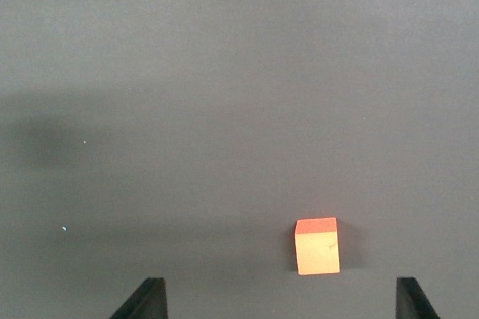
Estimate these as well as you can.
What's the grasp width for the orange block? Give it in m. 0.059 m
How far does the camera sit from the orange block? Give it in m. 0.557 m
